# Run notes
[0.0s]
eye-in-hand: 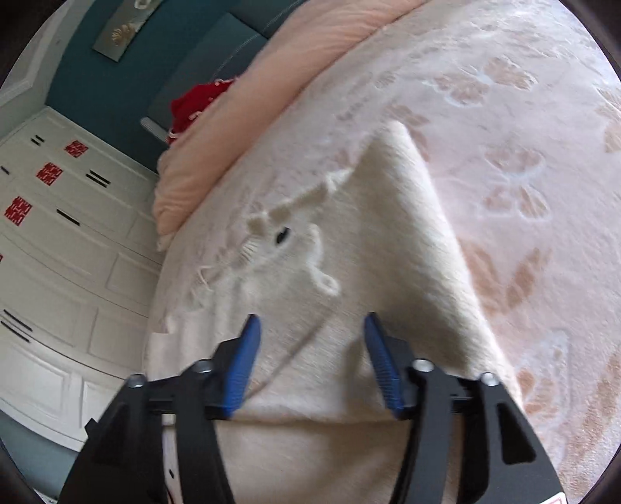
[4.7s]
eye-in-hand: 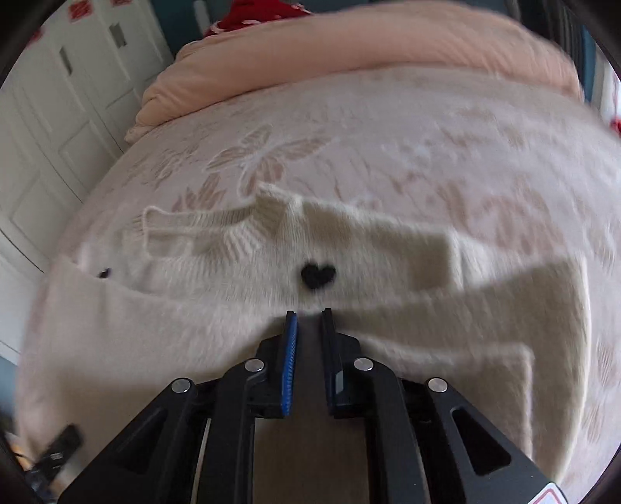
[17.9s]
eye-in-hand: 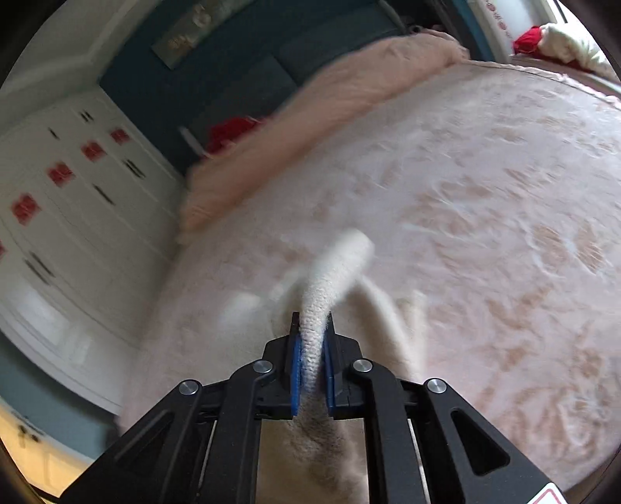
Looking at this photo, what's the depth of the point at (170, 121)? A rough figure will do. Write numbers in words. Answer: One hundred fifty-five centimetres.
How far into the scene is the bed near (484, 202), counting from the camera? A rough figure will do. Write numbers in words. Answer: Twenty-five centimetres.
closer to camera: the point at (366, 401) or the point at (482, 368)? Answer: The point at (366, 401).
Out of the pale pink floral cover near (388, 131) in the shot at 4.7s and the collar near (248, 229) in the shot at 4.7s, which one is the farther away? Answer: The pale pink floral cover.
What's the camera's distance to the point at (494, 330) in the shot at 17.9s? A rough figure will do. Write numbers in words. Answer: Sixteen centimetres.
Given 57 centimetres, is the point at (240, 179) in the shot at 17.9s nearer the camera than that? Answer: Nope.
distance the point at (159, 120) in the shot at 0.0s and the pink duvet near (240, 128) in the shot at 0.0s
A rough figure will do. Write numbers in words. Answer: One hundred nineteen centimetres.
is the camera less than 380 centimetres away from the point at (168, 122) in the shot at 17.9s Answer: Yep.
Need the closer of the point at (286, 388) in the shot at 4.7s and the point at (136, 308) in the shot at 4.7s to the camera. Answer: The point at (286, 388) in the shot at 4.7s.
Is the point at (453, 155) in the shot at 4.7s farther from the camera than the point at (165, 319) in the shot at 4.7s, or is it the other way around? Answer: The point at (453, 155) in the shot at 4.7s.
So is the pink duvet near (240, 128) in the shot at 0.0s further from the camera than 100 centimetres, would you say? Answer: Nope.
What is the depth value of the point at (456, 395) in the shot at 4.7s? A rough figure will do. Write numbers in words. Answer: Six centimetres.
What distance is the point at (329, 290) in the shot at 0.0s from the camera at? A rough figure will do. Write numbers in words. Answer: Seventeen centimetres.
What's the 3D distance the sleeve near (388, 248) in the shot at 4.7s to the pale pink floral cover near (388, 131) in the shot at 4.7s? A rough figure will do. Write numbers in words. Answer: Sixteen centimetres.
